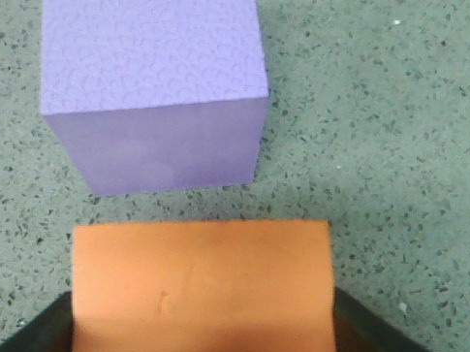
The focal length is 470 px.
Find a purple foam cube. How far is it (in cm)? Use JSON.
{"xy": [155, 92], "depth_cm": 12.4}
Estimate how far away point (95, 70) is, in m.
0.127
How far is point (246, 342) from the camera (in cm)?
10.0
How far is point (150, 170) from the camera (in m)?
0.159
